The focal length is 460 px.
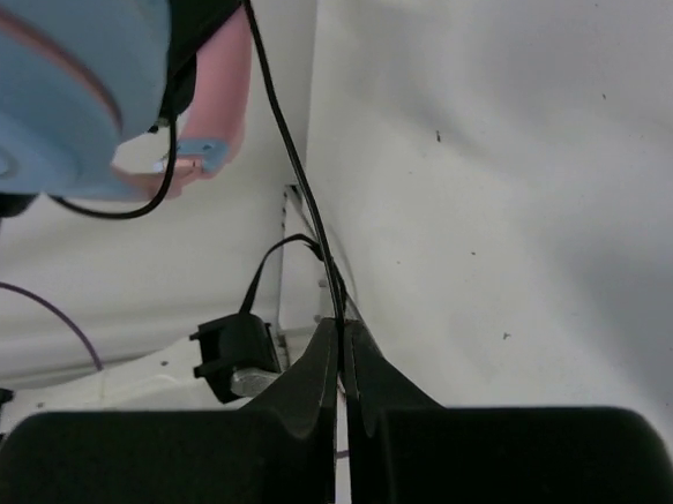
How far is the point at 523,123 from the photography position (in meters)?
0.25

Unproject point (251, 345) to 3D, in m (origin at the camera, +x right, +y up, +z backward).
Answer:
(-0.087, -0.095, -0.463)

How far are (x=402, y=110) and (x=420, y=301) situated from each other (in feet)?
0.53

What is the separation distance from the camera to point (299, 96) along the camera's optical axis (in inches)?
28.38

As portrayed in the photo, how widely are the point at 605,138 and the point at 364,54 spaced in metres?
0.29

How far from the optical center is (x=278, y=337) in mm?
520

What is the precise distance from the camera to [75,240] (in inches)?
29.24

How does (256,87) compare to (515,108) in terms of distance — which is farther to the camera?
(256,87)

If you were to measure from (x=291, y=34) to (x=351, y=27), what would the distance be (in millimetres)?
239

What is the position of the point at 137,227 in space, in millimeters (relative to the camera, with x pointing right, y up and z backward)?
(-328, 40, -760)

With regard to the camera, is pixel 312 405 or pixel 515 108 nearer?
pixel 312 405

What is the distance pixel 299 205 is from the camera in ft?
2.34

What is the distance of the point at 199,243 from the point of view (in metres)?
0.81

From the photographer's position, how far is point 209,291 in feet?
2.85

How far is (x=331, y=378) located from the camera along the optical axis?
0.302ft

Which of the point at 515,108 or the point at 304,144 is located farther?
the point at 304,144

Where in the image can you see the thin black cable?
[285, 138]

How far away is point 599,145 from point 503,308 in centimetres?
11.2
